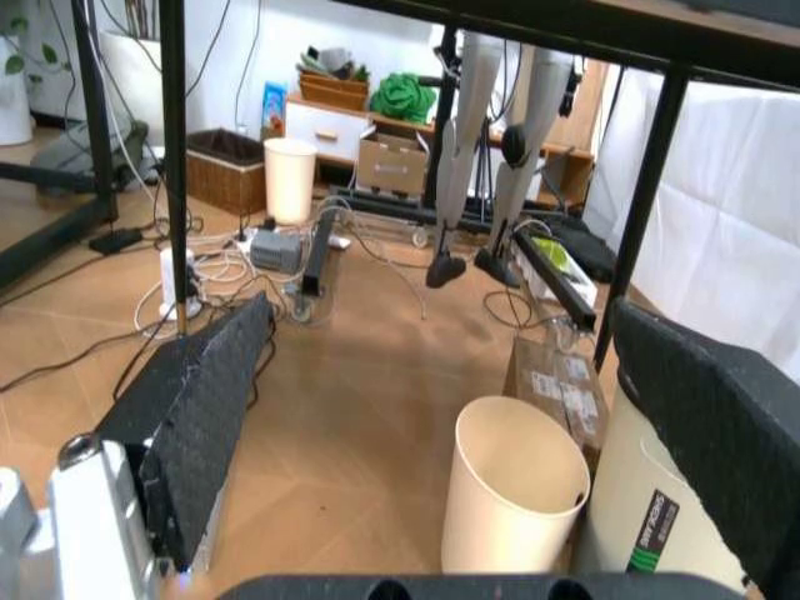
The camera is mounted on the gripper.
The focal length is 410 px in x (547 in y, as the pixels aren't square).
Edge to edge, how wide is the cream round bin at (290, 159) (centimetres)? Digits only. 21.2
